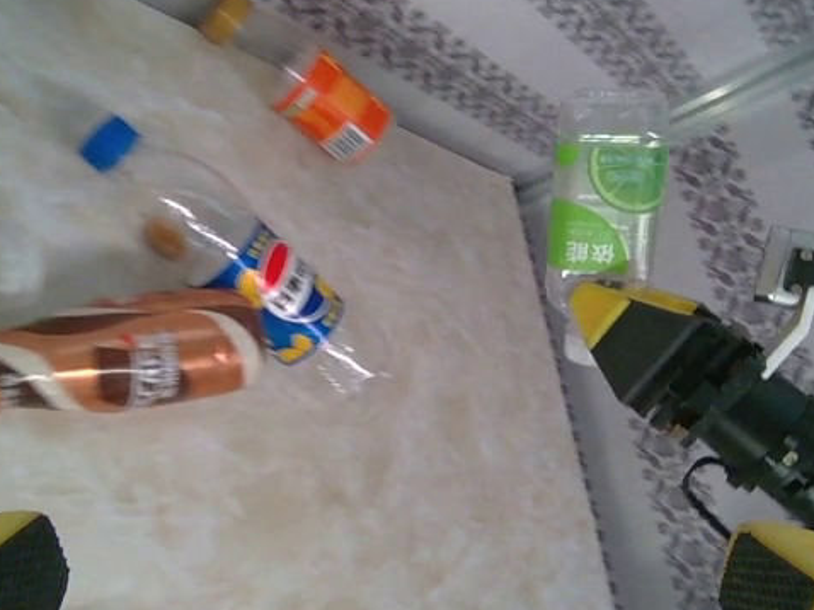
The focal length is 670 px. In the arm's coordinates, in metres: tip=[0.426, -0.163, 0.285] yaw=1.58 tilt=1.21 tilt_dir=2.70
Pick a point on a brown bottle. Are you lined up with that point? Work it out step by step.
Brown bottle: pixel (109, 375)
Where the gripper would land if lowered vertically: left of the picture
Error right in the picture ≈ 0.052 m
Error up in the picture ≈ 0.111 m
Picture right, in the arm's axes = (cos(yaw), sin(yaw)) = (cos(1.58), sin(1.58)) = (-0.009, 1.000)
Picture up, in the arm's axes = (-sin(yaw), cos(yaw)) = (-1.000, -0.009)
Move = error right × picture right + error up × picture up = 0.052 × (-0.009, 1.000) + 0.111 × (-1.000, -0.009) = (-0.111, 0.051) m
Target = tip + move = (0.426, -0.163) + (-0.111, 0.051) = (0.315, -0.112) m
Length of the move = √((-0.111)² + 0.051²) = 0.122 m
Lined up (within 0.02 m)? 0.122 ≥ 0.02, so no
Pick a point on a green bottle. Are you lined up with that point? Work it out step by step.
Green bottle: pixel (610, 207)
Where the gripper would land if lowered vertically: left of the picture
Error right in the picture ≈ 0.215 m
Error up in the picture ≈ 0.212 m
Picture right, in the arm's axes = (cos(yaw), sin(yaw)) = (cos(1.58), sin(1.58)) = (-0.009, 1.000)
Picture up, in the arm's axes = (-sin(yaw), cos(yaw)) = (-1.000, -0.009)
Move = error right × picture right + error up × picture up = 0.215 × (-0.009, 1.000) + 0.212 × (-1.000, -0.009) = (-0.214, 0.213) m
Target = tip + move = (0.426, -0.163) + (-0.214, 0.213) = (0.212, 0.050) m
Length of the move = √((-0.214)² + 0.213²) = 0.302 m
Lined up (within 0.02 m)? 0.302 ≥ 0.02, so no
